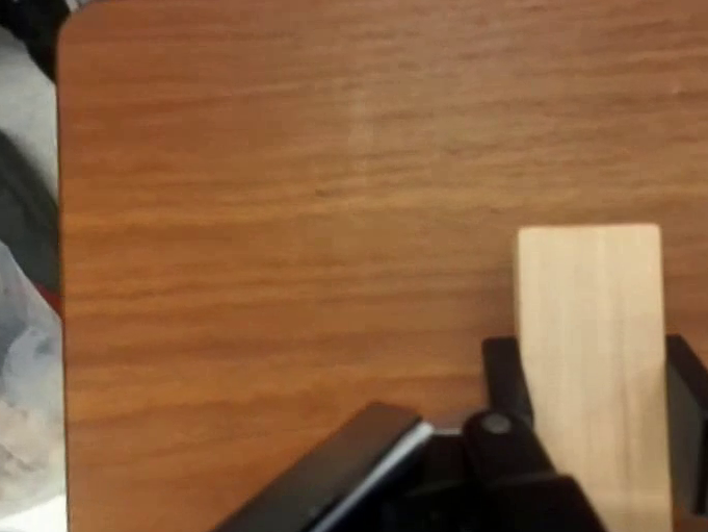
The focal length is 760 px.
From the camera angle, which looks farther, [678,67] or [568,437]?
[678,67]

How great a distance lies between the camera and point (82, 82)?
8.33 inches

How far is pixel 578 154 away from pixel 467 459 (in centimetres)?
8.6

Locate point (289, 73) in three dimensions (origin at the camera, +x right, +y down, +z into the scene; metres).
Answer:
(-0.015, -0.047, 0.196)

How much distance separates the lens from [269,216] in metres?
0.20

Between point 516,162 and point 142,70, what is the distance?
0.10m

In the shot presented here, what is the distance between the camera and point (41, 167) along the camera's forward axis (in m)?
1.11

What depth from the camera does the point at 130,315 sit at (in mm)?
203

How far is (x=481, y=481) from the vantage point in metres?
0.11

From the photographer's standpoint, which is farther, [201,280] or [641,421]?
[201,280]

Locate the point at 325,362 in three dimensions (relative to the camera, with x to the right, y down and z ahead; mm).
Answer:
(-7, 24, 188)

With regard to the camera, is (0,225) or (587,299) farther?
(0,225)

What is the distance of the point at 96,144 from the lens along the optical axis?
0.21m

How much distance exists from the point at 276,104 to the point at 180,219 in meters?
0.04

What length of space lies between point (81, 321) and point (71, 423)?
26 millimetres

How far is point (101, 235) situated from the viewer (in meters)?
0.21

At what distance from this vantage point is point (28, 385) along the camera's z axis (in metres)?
0.85

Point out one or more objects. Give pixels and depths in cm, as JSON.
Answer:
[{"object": "oblong block", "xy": [594, 293], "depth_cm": 15.2}]
